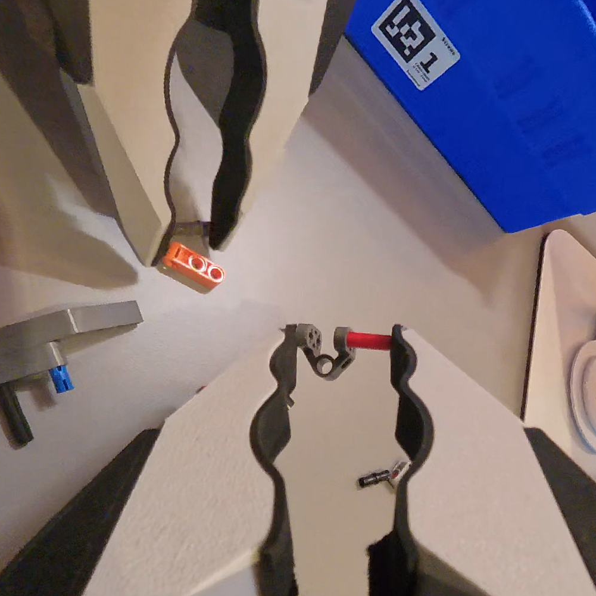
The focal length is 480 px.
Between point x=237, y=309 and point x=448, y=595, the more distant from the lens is point x=237, y=309.
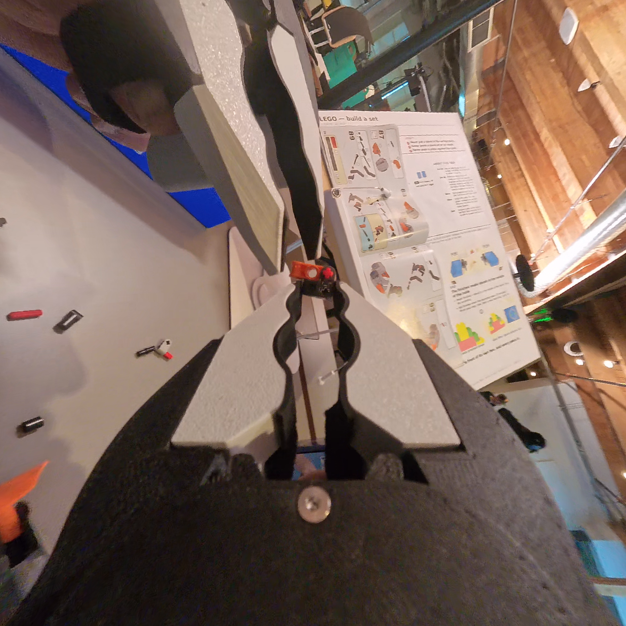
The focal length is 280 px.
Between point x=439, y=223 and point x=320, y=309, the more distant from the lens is point x=320, y=309.
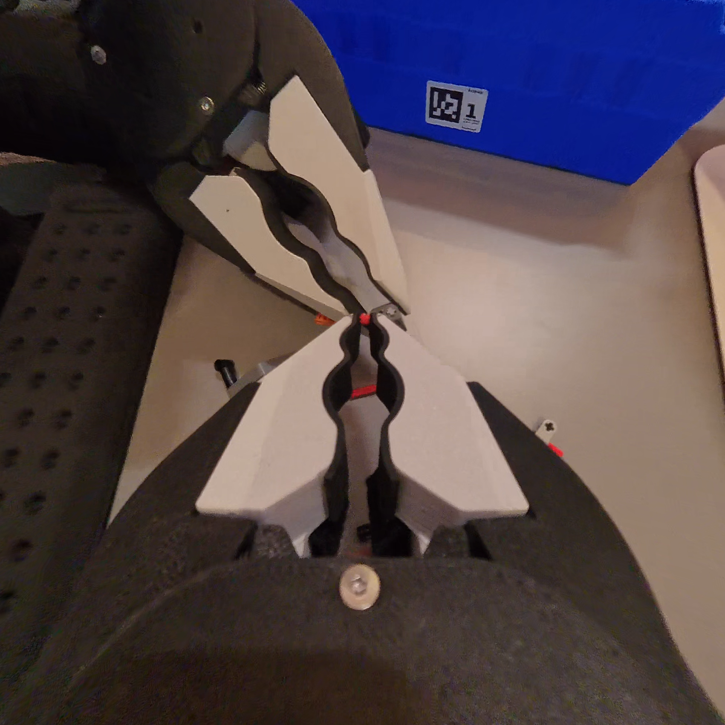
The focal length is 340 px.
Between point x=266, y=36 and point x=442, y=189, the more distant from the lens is point x=442, y=189.
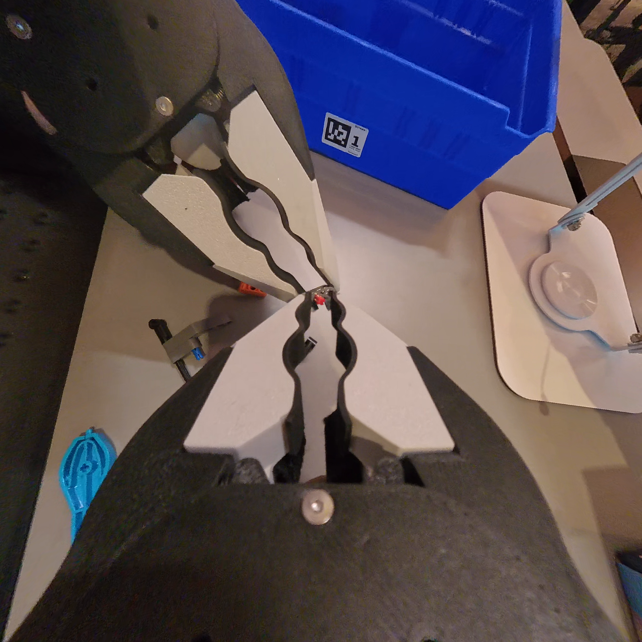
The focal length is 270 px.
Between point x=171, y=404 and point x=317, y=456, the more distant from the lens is point x=317, y=456.
